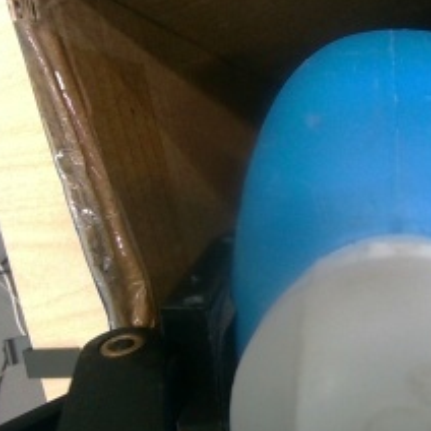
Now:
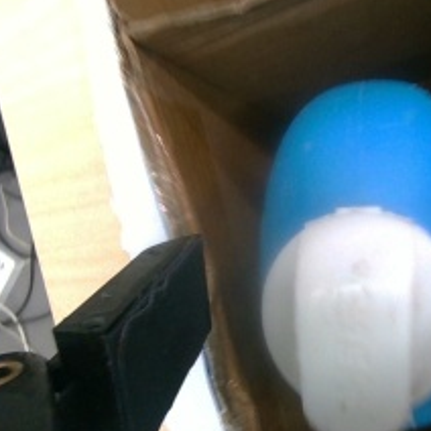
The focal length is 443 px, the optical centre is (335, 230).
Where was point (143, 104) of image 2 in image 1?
[42, 51]
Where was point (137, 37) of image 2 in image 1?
out of view
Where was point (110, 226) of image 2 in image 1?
hidden
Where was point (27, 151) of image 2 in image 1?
out of view
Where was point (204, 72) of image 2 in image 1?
[149, 10]
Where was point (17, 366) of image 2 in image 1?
on the gripper
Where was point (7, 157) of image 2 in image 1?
out of view
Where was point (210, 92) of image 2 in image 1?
[161, 39]
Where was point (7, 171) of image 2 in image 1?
out of view
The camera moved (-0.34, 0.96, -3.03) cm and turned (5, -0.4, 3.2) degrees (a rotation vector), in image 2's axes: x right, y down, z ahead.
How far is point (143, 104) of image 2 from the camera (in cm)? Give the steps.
Same point in image 1: (42, 51)
Lens distortion: too large to triangulate
Estimated depth ≈ 10.5 cm
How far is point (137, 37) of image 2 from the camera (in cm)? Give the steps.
Same point in image 1: out of view, so can't triangulate
Estimated depth ≈ 10.2 cm
